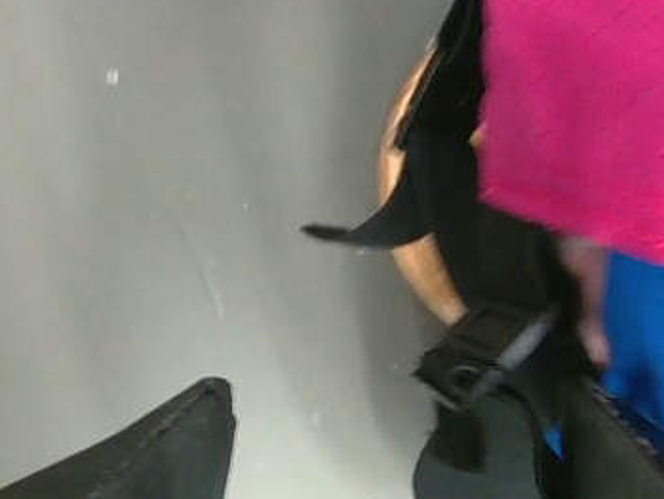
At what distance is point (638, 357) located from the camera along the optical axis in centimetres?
12.2

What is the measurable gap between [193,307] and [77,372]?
5.2 centimetres

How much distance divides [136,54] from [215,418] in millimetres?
209

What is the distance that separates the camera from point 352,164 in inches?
12.48

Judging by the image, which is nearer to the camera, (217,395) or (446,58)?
(217,395)

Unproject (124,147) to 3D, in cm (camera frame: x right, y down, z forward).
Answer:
(-8.1, -4.0, 30.3)

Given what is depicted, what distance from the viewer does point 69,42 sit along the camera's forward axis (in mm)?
300

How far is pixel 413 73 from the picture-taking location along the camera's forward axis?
315mm

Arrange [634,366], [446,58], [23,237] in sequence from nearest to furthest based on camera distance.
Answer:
[634,366], [446,58], [23,237]

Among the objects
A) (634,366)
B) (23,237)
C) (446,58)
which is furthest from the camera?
(23,237)

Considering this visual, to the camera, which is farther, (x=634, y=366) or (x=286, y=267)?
(x=286, y=267)

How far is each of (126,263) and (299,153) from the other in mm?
83

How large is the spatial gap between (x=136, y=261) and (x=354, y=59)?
0.401 feet

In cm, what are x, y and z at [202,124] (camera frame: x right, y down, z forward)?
(-5.2, -5.0, 30.7)

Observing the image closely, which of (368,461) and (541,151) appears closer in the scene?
(541,151)

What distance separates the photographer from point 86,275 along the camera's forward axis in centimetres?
30.1

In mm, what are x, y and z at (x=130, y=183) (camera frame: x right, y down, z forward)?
(-79, -26, 303)

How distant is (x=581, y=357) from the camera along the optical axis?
0.435ft

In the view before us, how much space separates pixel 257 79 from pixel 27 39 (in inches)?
3.46

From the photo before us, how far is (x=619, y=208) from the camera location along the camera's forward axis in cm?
11.8

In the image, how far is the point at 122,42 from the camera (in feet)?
0.993

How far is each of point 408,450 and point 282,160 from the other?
136 millimetres

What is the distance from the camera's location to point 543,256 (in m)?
0.134
